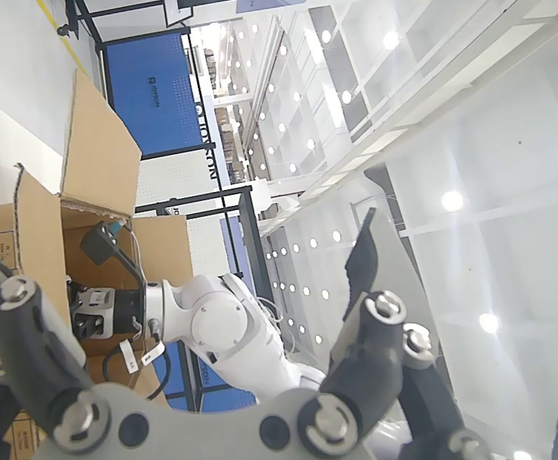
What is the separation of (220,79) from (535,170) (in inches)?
175.18

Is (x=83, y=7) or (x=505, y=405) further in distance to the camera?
(x=505, y=405)

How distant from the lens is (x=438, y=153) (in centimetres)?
502.6

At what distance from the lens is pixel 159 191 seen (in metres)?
3.17

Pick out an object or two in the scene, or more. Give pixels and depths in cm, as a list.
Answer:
- box [101, 153]: 31.7 cm

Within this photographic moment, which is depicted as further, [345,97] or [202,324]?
[345,97]

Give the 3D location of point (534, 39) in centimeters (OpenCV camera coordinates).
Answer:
(305.8, -226.2, 421.4)

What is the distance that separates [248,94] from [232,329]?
5.63 meters

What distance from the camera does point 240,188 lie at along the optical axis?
126.5 centimetres

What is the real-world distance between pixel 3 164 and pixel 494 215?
209.06 inches

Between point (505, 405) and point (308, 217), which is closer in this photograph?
point (505, 405)

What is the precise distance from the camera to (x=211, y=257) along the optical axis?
3234 mm

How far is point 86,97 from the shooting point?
26.5cm

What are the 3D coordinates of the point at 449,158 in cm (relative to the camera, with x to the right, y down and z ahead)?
(224.4, -96.5, 484.2)

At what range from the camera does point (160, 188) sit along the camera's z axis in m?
3.17

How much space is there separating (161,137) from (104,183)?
3171 mm

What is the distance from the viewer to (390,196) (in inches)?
240.76

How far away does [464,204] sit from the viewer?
4850 millimetres
